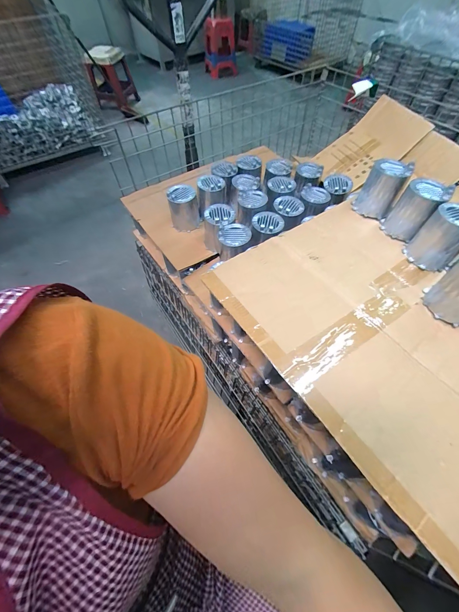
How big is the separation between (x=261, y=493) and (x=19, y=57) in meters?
2.795

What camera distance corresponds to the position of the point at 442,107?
110.7cm

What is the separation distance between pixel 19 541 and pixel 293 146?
4.785ft

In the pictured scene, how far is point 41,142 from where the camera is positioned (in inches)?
79.19

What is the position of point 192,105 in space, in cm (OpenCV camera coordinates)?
(-16.4, -89.9, 113.9)

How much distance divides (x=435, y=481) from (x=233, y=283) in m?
0.442

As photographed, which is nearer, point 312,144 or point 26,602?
point 26,602

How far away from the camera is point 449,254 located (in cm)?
54.4

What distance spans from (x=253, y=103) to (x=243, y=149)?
0.163 m

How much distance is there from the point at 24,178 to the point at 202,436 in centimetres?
260.7

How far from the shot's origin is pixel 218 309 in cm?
68.9

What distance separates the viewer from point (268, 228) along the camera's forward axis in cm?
68.7

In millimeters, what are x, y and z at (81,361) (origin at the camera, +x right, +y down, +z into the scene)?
(-93, 35, 166)

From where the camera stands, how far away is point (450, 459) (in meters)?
0.390

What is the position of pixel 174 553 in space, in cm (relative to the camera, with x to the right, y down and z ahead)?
(-7.6, 33.9, 37.3)

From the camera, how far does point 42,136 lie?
199.2 cm

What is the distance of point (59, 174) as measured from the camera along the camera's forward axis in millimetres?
2050

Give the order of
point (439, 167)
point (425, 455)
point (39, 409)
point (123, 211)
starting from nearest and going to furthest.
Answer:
point (39, 409), point (425, 455), point (439, 167), point (123, 211)

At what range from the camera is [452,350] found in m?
0.489

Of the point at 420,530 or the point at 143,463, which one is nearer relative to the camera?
the point at 143,463

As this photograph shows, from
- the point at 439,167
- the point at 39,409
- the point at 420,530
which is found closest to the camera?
the point at 39,409

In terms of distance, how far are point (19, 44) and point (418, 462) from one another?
2.816 meters

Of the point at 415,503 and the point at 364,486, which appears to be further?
the point at 364,486
